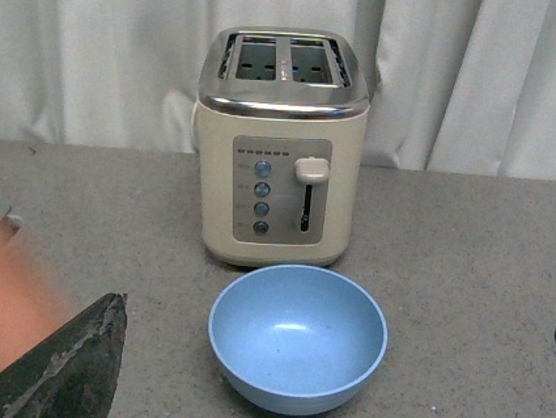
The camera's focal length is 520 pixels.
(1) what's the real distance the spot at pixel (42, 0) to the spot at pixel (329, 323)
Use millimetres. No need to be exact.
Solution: 527
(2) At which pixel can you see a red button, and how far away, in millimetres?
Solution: No red button in view.
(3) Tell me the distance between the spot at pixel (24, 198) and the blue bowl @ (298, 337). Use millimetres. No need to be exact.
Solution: 384
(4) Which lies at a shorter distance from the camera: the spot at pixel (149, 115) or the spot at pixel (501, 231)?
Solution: spot at pixel (501, 231)
